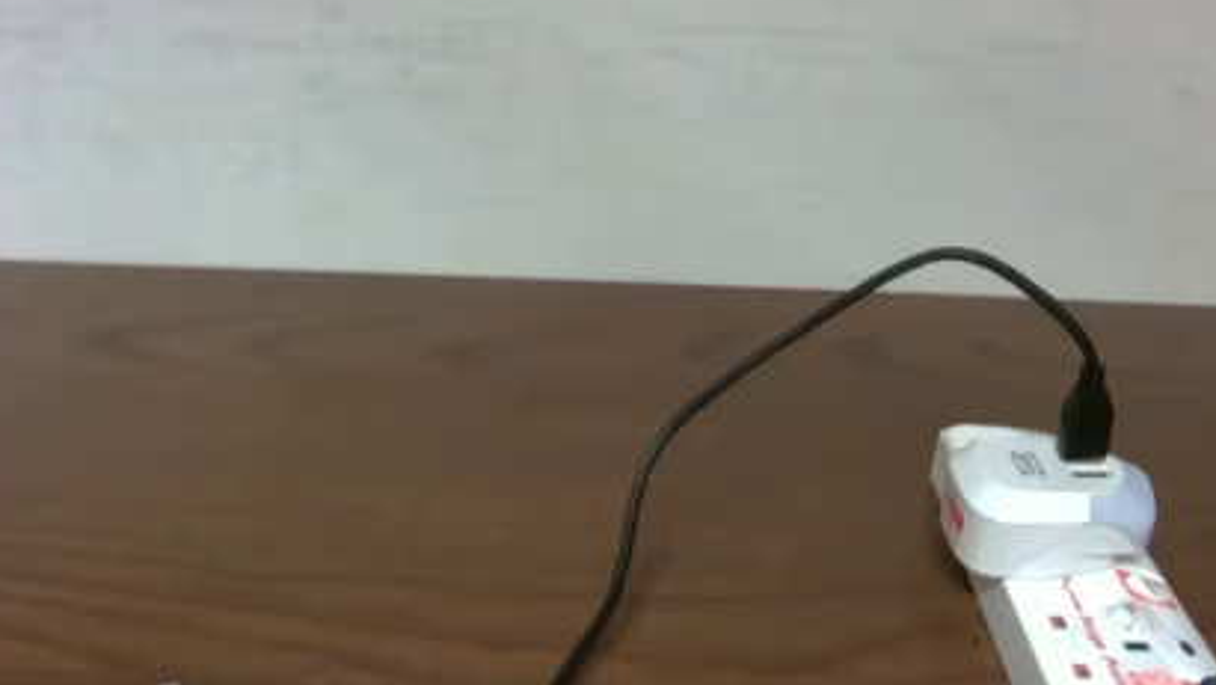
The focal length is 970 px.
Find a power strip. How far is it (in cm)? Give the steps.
Position in the image: (1104, 650)
Opposite edges: (1009, 681), (1182, 609)
Span in the image = √((1182 − 1009)² + (681 − 609)²) = 187 px
Physical span ≈ 6.2 cm
Depth = focal length × physical span ÷ span in the image = 970 × 6.2 ÷ 187 = 32.2 cm
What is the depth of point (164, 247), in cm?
60.0
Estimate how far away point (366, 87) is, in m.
0.549
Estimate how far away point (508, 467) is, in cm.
43.0
